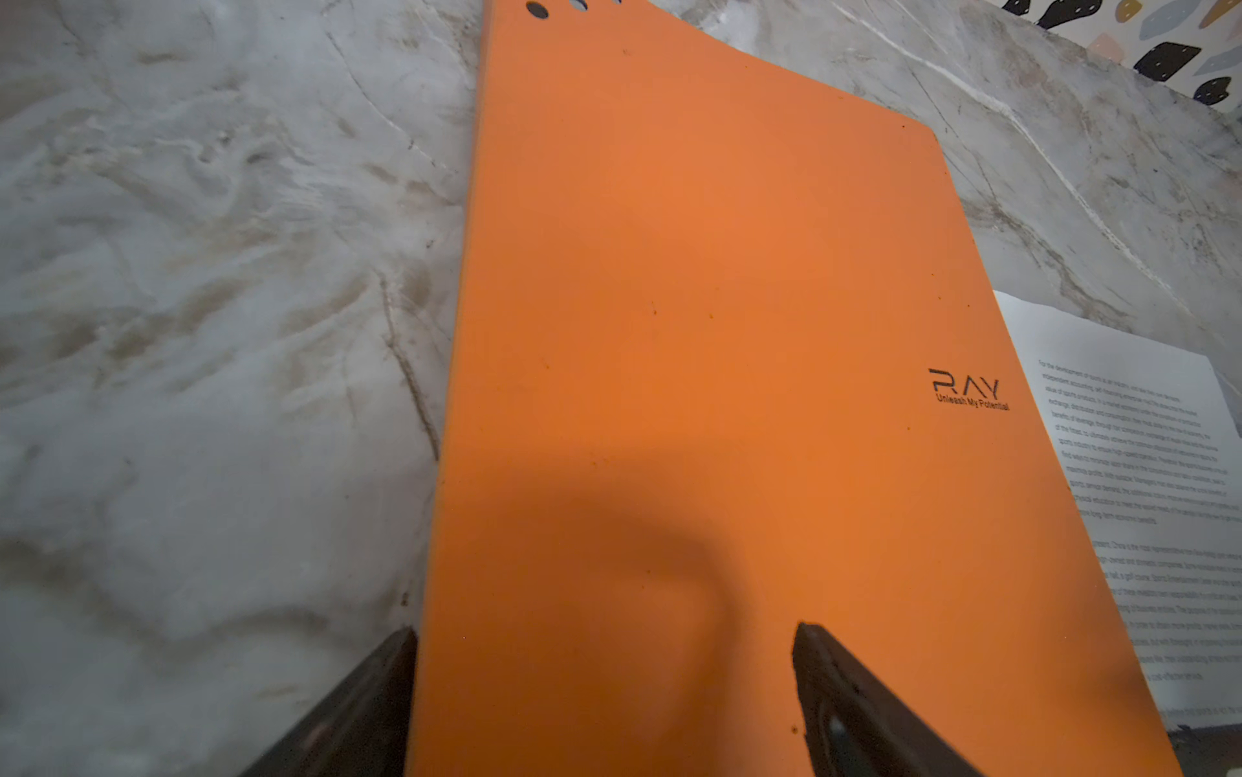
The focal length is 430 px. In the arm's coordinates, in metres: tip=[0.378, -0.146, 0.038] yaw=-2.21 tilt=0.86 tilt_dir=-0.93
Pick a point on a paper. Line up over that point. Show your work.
Paper: at (1127, 395)
Going straight down, the gripper lands at: (605, 658)
Offset right in the picture ≈ 0.311 m
Offset up in the picture ≈ 0.103 m
Picture right, in the arm's axes = (cos(yaw), sin(yaw)) = (cos(-2.21), sin(-2.21)) = (-0.597, -0.803)
Picture up, in the arm's axes = (-sin(yaw), cos(yaw)) = (0.803, -0.597)
Move = offset right × picture right + offset up × picture up = 0.311 × (-0.597, -0.803) + 0.103 × (0.803, -0.597) = (-0.103, -0.311) m
Goal = tip + move = (0.378, -0.146) + (-0.103, -0.311) = (0.275, -0.457) m
Distance to move = √((-0.103)² + (-0.311)²) = 0.328 m
Lined up already (within 0.02 m)? 0.328 ≥ 0.02, so no
